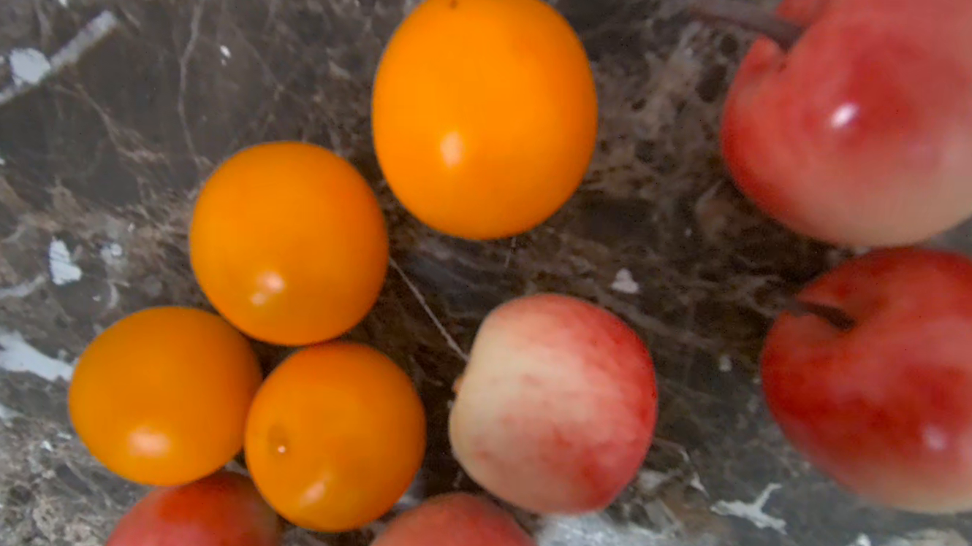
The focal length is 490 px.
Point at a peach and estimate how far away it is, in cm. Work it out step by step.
Position in the image: (552, 420)
Endpoints: (465, 372), (650, 439)
Size in the image = √((650 − 465)² + (439 − 372)²) = 197 px
Physical size ≈ 2.9 cm
Depth = focal length × physical size ÷ size in the image = 490 × 2.9 ÷ 197 = 7.2 cm
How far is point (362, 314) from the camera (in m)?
0.088
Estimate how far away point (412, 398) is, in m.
0.090
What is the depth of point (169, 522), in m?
0.101
